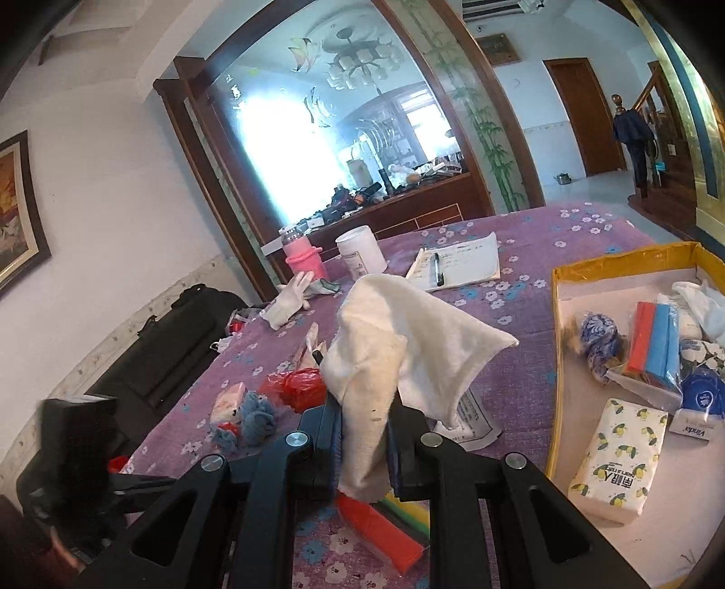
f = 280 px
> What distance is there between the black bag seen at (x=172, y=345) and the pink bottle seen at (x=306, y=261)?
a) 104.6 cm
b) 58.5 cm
a
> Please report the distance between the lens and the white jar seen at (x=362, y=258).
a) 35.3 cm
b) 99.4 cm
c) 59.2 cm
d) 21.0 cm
c
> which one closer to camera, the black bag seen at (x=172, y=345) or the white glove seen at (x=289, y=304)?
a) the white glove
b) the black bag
a
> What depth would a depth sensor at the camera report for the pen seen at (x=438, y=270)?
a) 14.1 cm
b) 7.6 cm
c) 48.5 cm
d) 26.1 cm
c
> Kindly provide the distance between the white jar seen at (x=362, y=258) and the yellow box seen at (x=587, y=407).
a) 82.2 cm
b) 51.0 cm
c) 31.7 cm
b
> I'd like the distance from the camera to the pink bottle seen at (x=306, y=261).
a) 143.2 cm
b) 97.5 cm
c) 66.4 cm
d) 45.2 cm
c
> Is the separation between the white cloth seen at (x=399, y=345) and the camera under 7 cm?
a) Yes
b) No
b
